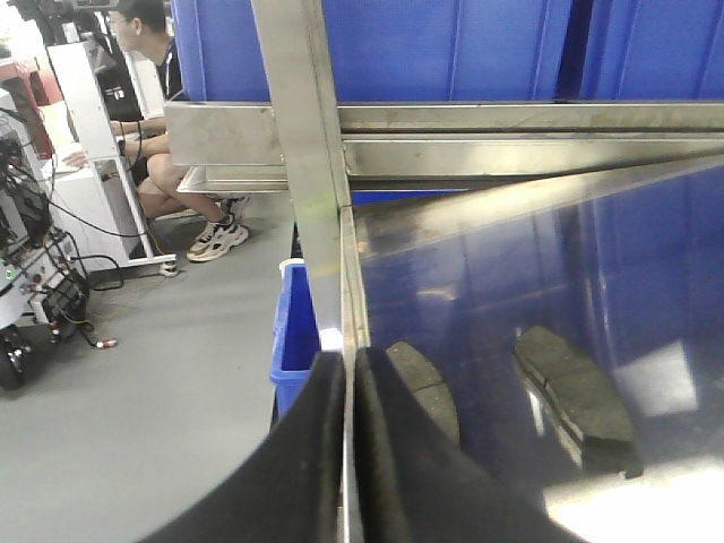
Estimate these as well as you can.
Operator: What distance is the spot at (582, 108) from the camera at? In inches, please. Leave out the unit.
Robot: 24.3
Operator: Find which of the spot at (367, 311) and the spot at (135, 277) lies farther from the camera.
Robot: spot at (135, 277)
Operator: Is the distance from the camera to the spot at (310, 139) smaller than the distance from the camera to the spot at (198, 292)?
Robot: yes
Operator: Say which is nearer to the lens: the spot at (86, 215) or the spot at (712, 88).
Robot: spot at (712, 88)
Operator: Straight-line distance, the spot at (198, 292) to the spot at (712, 88)? In inches, please. Leave out the unit.
Robot: 76.0
Operator: Please give distance of the spot at (582, 108) from the spot at (135, 277). In inches, please. Leave out the unit.
Robot: 84.5
Operator: dist the spot at (86, 215) to the spot at (367, 311)? In inches, please. Leave out the unit.
Robot: 87.0
